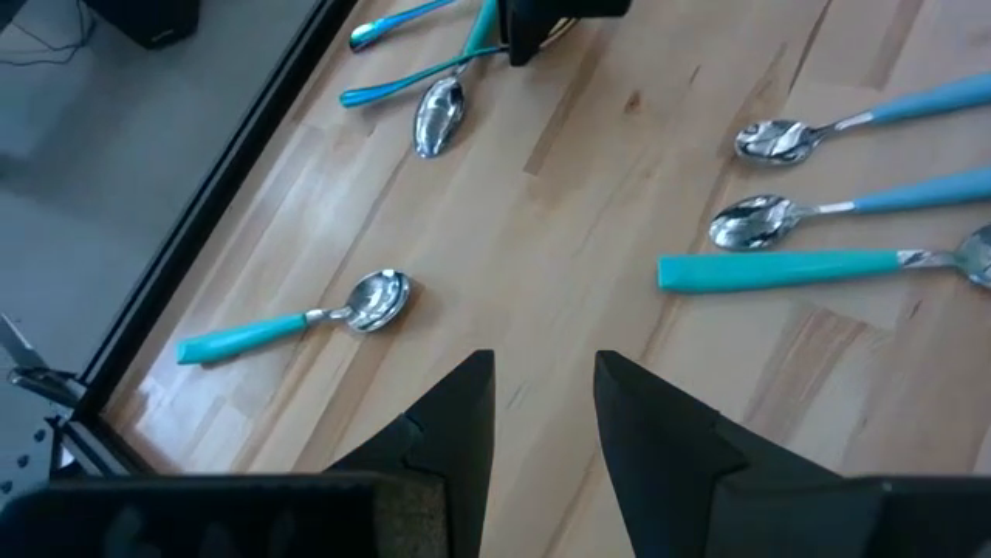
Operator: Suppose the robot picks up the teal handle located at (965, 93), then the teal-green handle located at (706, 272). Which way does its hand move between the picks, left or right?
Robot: left
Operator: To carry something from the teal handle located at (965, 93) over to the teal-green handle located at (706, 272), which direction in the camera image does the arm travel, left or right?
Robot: left
